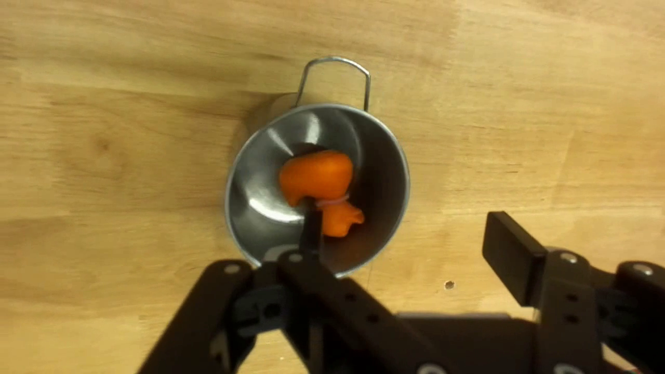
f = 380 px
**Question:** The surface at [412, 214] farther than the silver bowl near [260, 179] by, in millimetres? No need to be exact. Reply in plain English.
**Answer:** The difference in camera distance, the surface at [412, 214] minus the silver bowl near [260, 179], is 56 millimetres.

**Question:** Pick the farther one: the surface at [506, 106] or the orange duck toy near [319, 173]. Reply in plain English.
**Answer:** Of the surface at [506, 106] and the orange duck toy near [319, 173], the more remote from the camera is the surface at [506, 106].

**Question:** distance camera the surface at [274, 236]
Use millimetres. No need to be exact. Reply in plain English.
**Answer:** The picture puts the surface at [274, 236] at a depth of 233 millimetres.

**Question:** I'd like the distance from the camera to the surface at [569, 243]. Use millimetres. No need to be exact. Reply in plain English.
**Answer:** The camera is separated from the surface at [569, 243] by 357 millimetres.

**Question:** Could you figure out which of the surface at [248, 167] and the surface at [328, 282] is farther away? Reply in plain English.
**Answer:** Ranking the surface at [248, 167] and the surface at [328, 282] by depth, the farther comes out as the surface at [248, 167].

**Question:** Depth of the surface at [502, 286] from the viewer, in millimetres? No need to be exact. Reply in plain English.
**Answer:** The distance between the lens and the surface at [502, 286] is 354 millimetres.

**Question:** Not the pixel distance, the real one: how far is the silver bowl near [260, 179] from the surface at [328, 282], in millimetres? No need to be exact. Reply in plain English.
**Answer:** A straight line from the silver bowl near [260, 179] to the surface at [328, 282] would be 148 millimetres long.

